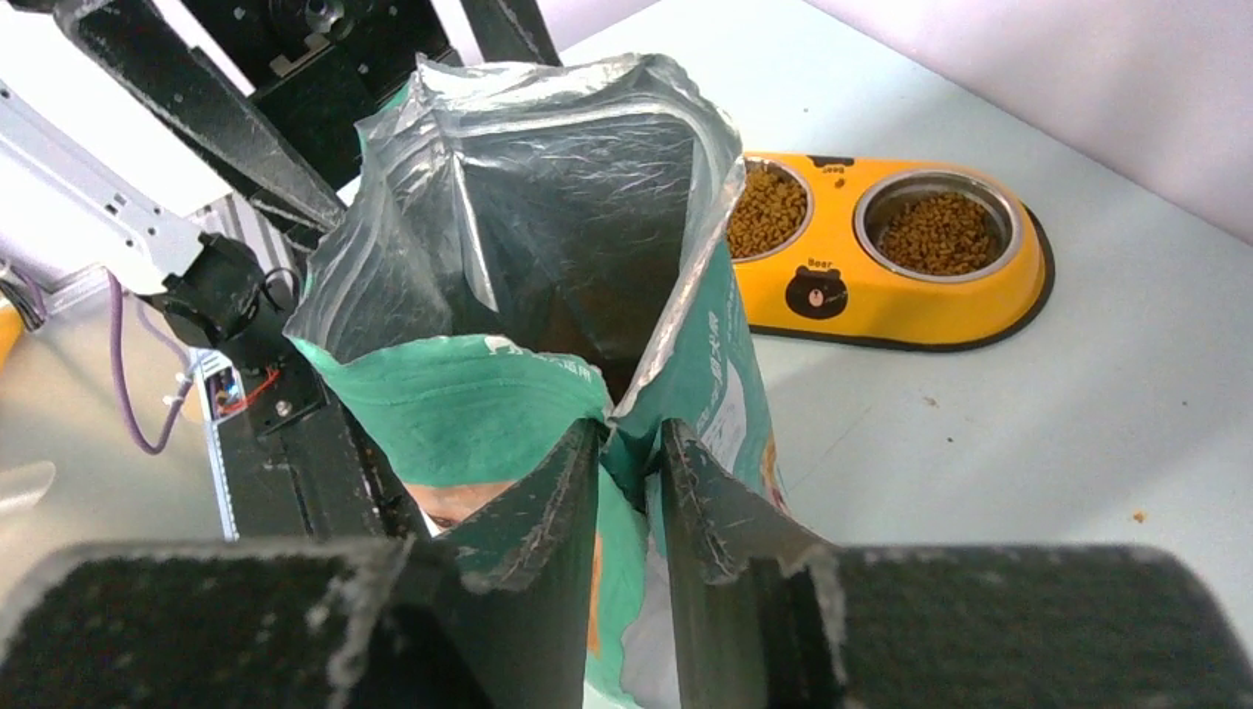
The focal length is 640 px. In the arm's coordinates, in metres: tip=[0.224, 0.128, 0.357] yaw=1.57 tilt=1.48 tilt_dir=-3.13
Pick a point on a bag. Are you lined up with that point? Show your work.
Bag: pixel (519, 306)
Where the gripper would land if lowered straight down: (629, 429)
Error right in the image ≈ -0.051 m
Error up in the image ≈ 0.086 m
Image right, in the arm's axes = (cos(yaw), sin(yaw)) = (cos(1.57), sin(1.57)) = (0.001, 1.000)
Image up, in the arm's axes = (-sin(yaw), cos(yaw)) = (-1.000, 0.001)
Move = error right × image right + error up × image up = -0.051 × (0.001, 1.000) + 0.086 × (-1.000, 0.001) = (-0.086, -0.051) m
New position = tip + move = (0.224, 0.128) + (-0.086, -0.051) = (0.138, 0.077) m
Distance to move = √((-0.086)² + (-0.051)²) = 0.100 m
Lined up (within 0.02 m)? 0.100 ≥ 0.02, so no
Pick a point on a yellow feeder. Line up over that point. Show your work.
Yellow feeder: pixel (823, 288)
Where the gripper would land if lowered straight down: (629, 429)
Error right in the image ≈ 0.120 m
Error up in the image ≈ 0.279 m
Image right, in the arm's axes = (cos(yaw), sin(yaw)) = (cos(1.57), sin(1.57)) = (0.001, 1.000)
Image up, in the arm's axes = (-sin(yaw), cos(yaw)) = (-1.000, 0.001)
Move = error right × image right + error up × image up = 0.120 × (0.001, 1.000) + 0.279 × (-1.000, 0.001) = (-0.279, 0.120) m
New position = tip + move = (0.224, 0.128) + (-0.279, 0.120) = (-0.055, 0.248) m
Distance to move = √((-0.279)² + 0.120²) = 0.304 m
Lined up already (within 0.02 m)? 0.304 ≥ 0.02, so no
